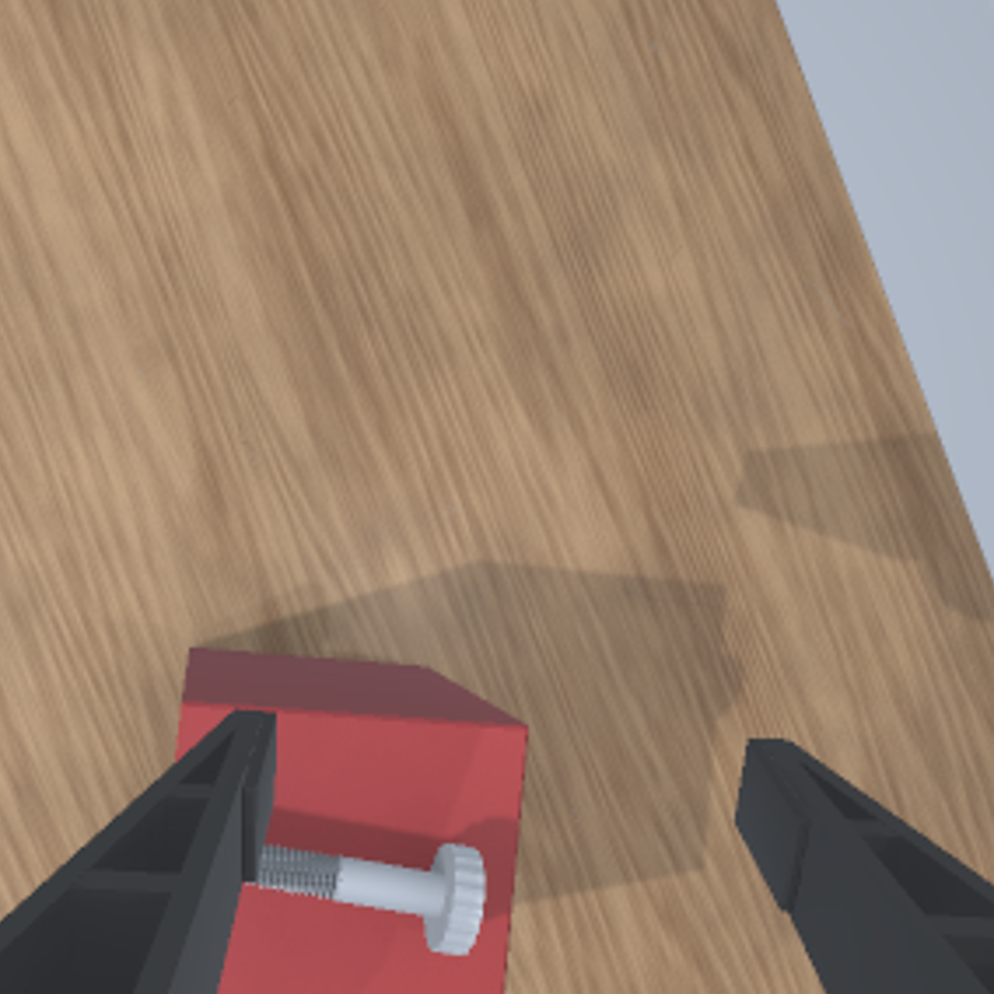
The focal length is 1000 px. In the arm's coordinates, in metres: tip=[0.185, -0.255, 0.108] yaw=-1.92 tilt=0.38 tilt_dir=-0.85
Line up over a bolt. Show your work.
Bolt: pixel (390, 887)
Where the gripper would land: (339, 638)
Error right in the image ≈ -0.003 m
Error up in the image ≈ -0.034 m
Image right, in the arm's axes = (cos(yaw), sin(yaw)) = (cos(-1.92), sin(-1.92)) = (-0.342, -0.940)
Image up, in the arm's axes = (-sin(yaw), cos(yaw)) = (0.940, -0.342)
Move = error right * image right + error up * image up = -0.003 * (-0.342, -0.940) + (-0.034) * (0.940, -0.342) = (-0.031, 0.014) m
Goal = tip + move = (0.185, -0.255) + (-0.031, 0.014) = (0.154, -0.241) m
Distance to move = sqrt((-0.031)^2 + 0.014^2) = 0.034 m
Lined up to begin with (within 0.02 m)? 0.034 >= 0.02, so no
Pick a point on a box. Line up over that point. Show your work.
Box: pixel (355, 967)
Where the gripper would land: (339, 638)
Error right in the image ≈ -0.007 m
Error up in the image ≈ -0.055 m
Image right, in the arm's axes = (cos(yaw), sin(yaw)) = (cos(-1.92), sin(-1.92)) = (-0.342, -0.940)
Image up, in the arm's axes = (-sin(yaw), cos(yaw)) = (0.940, -0.342)
Move = error right * image right + error up * image up = -0.007 * (-0.342, -0.940) + (-0.055) * (0.940, -0.342) = (-0.049, 0.025) m
Goal = tip + move = (0.185, -0.255) + (-0.049, 0.025) = (0.136, -0.230) m
Distance to move = sqrt((-0.049)^2 + 0.025^2) = 0.055 m
Lined up to begin with (within 0.02 m)? 0.055 >= 0.02, so no
